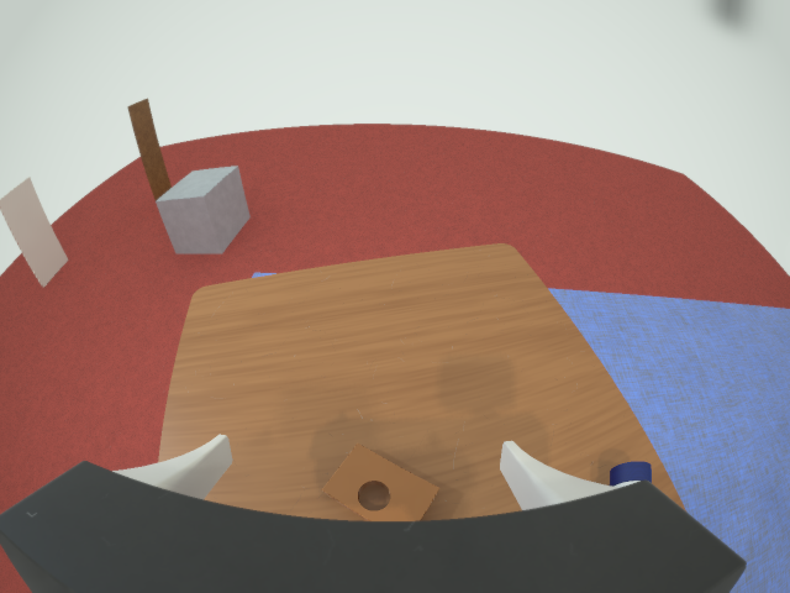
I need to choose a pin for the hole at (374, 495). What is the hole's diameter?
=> 2.0 centimeters
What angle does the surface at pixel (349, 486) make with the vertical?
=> 90°
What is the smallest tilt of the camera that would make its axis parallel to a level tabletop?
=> 43°
